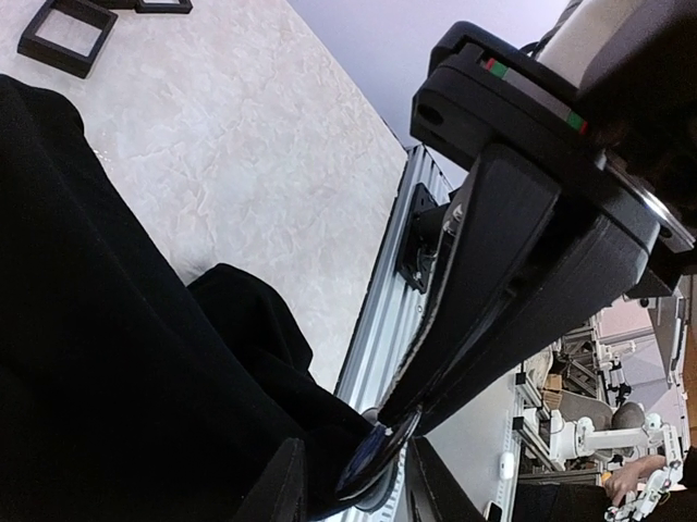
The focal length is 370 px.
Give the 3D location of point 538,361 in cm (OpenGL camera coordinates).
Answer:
(69.0, -37.7, -123.4)

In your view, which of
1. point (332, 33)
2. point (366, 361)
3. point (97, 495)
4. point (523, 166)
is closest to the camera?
point (523, 166)

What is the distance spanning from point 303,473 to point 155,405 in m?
0.112

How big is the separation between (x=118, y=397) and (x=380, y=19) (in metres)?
0.604

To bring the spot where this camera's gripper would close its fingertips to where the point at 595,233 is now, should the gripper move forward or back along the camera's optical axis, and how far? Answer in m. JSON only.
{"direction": "back", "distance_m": 0.018}

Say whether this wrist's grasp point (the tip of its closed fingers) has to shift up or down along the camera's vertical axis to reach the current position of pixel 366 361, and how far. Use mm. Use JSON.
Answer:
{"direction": "down", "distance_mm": 63}

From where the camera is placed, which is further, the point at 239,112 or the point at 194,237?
the point at 239,112

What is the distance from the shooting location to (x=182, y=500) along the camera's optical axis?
155 mm

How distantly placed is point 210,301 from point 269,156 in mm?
189

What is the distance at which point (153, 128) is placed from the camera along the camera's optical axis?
283mm

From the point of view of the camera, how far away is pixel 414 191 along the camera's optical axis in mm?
600

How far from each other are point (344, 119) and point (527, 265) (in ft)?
1.560

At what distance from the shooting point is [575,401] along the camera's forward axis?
4.713ft

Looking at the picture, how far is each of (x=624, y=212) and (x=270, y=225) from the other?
0.320m

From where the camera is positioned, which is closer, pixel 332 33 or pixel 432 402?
pixel 432 402

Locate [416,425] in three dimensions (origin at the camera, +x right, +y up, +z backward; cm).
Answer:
(1.8, -4.5, -9.4)

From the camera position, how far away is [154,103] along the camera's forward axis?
28.8cm

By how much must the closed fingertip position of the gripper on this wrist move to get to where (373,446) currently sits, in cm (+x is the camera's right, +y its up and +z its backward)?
(0.7, -0.2, -0.9)

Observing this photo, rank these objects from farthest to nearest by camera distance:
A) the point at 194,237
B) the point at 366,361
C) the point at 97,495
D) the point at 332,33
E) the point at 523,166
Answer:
the point at 332,33
the point at 366,361
the point at 194,237
the point at 97,495
the point at 523,166

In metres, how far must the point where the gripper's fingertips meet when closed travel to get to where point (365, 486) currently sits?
0.013

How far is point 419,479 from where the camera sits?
0.077 m

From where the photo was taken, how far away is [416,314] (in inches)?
20.47

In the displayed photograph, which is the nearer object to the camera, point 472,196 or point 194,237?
point 472,196

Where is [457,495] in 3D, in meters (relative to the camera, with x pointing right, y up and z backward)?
(0.023, -0.049, -0.066)

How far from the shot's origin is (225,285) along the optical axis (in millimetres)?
273

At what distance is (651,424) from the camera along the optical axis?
693mm
